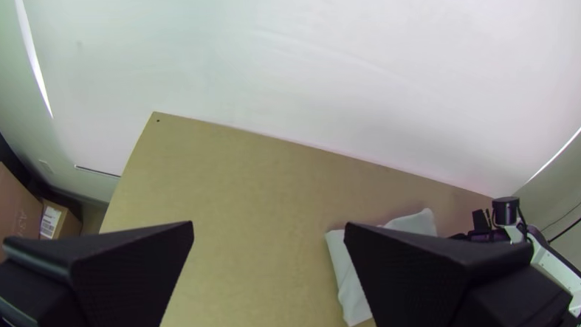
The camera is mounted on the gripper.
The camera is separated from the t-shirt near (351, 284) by 41 cm.
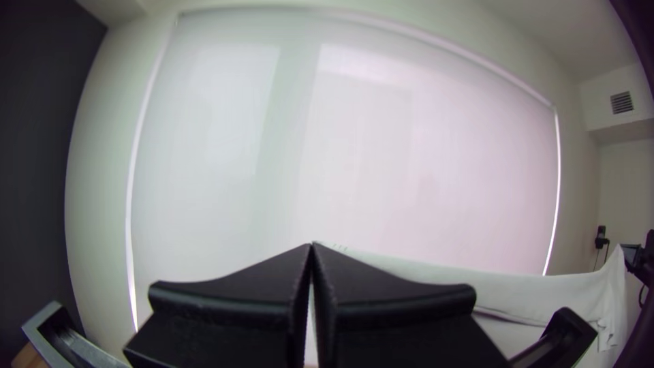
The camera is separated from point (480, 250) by 65 cm.
